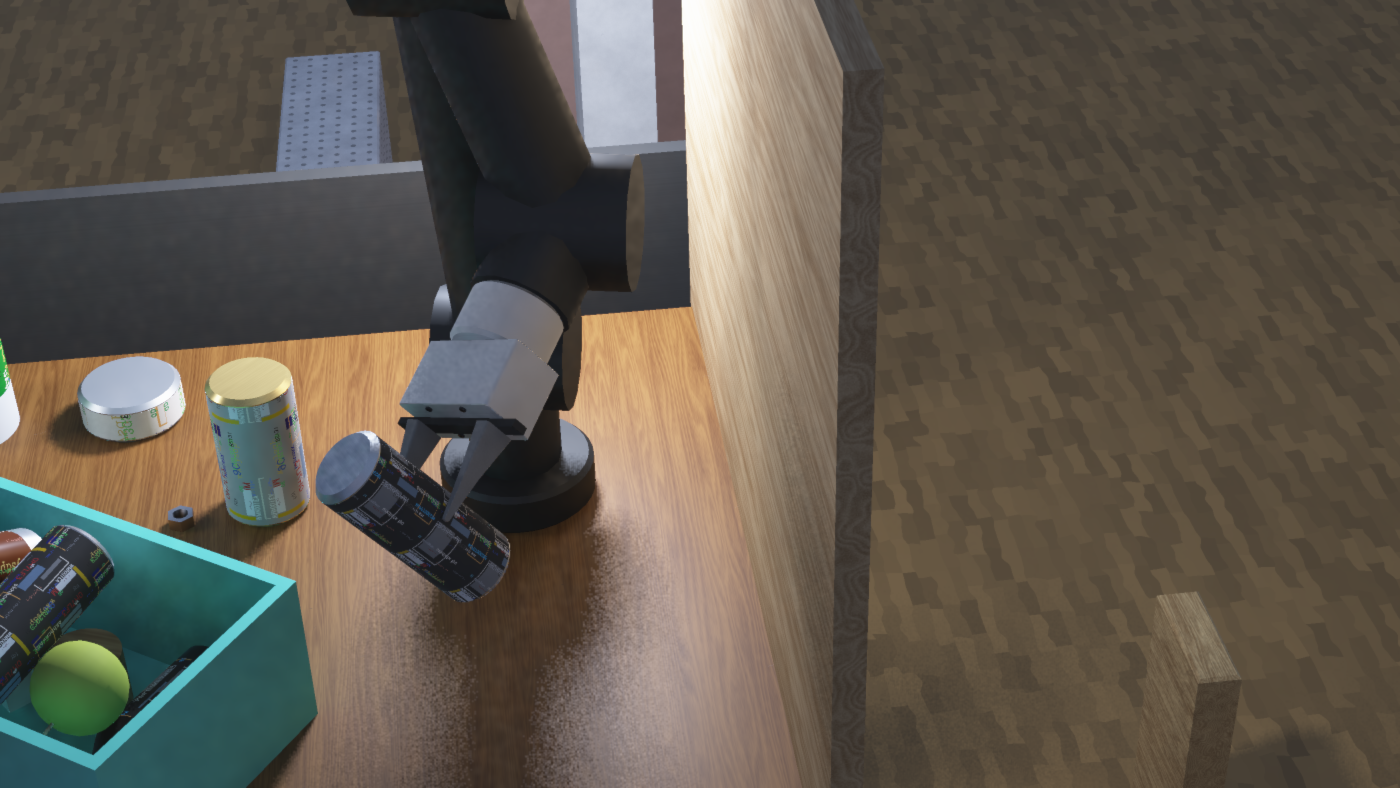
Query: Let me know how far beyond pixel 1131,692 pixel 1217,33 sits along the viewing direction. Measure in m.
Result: About 1.70 m further away.
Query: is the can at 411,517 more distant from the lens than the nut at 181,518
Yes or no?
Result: no
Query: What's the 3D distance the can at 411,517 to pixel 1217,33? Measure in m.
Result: About 3.59 m, straight-line.
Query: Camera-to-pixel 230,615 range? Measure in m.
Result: Estimated at 1.47 m.
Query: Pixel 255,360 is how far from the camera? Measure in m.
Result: I'd estimate 1.65 m.
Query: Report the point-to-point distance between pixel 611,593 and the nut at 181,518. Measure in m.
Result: Estimated: 0.35 m.
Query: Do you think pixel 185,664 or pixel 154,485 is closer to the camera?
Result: It looks like pixel 185,664 is nearer.
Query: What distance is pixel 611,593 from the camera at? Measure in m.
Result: Its depth is about 1.60 m.
